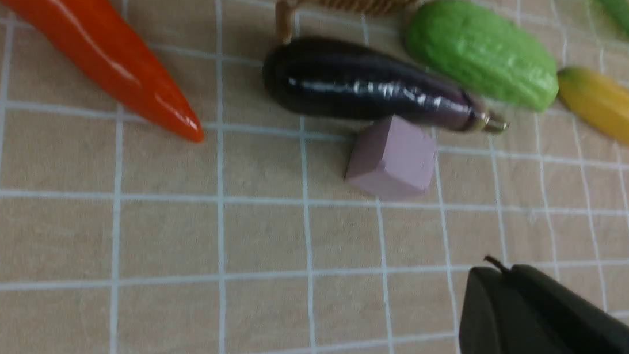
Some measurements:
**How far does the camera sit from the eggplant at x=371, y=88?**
271 mm

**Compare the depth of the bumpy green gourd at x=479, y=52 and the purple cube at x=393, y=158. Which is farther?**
the bumpy green gourd

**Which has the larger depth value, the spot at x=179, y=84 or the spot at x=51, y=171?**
the spot at x=179, y=84

